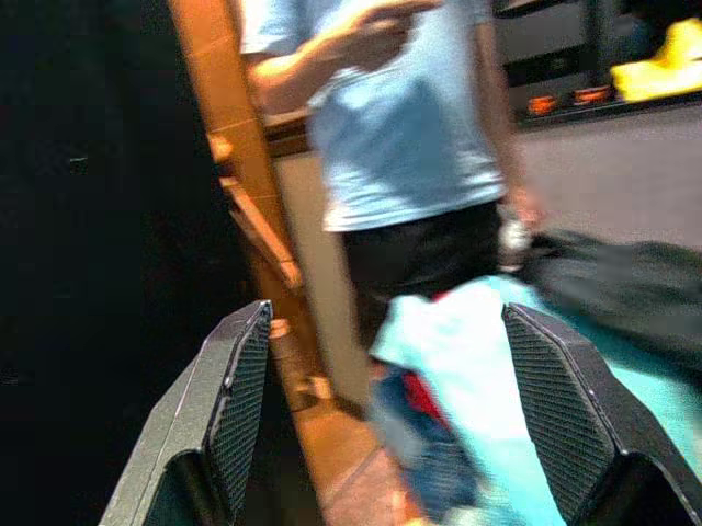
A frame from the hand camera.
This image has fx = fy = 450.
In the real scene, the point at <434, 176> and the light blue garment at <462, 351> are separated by 405 mm, point to point.
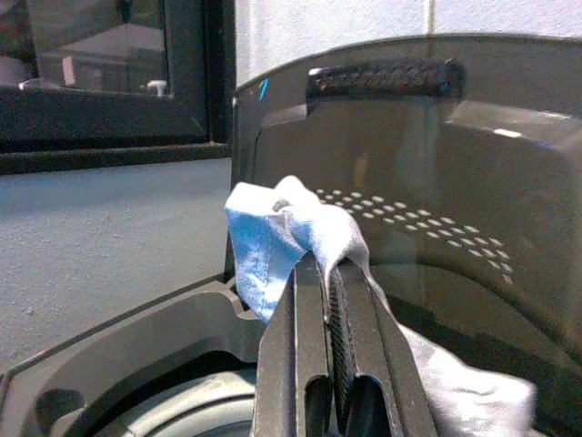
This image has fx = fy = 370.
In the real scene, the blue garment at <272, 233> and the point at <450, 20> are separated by 375 mm, point to point.
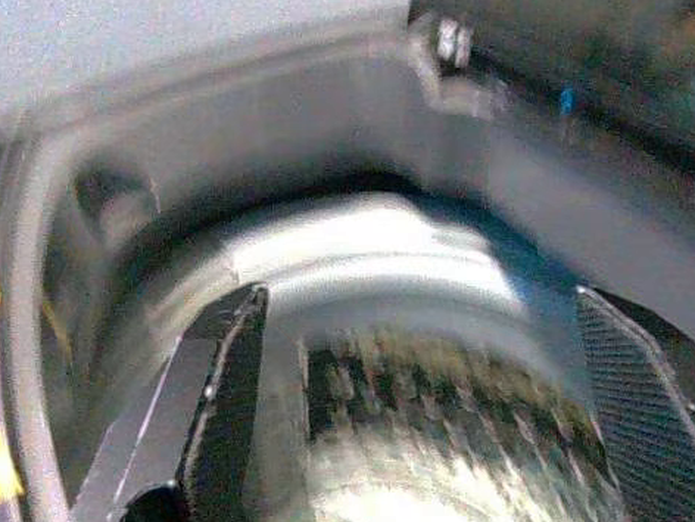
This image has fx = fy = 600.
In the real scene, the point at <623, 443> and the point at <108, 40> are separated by 472 mm, point to point.
